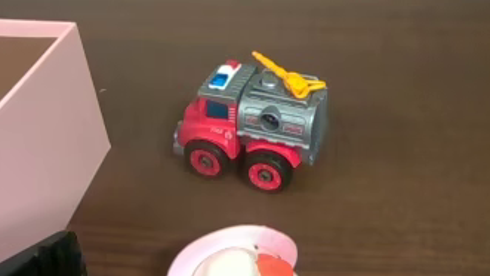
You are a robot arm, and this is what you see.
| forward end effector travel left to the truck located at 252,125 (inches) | 7.6 |
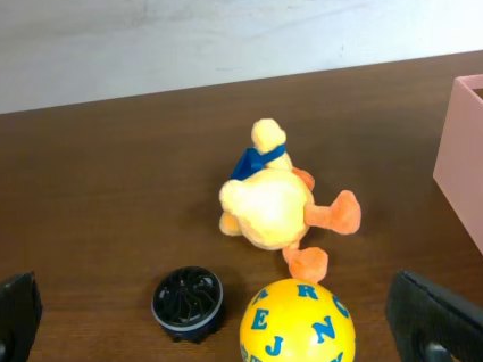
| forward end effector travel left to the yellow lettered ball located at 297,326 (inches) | 2.9 |
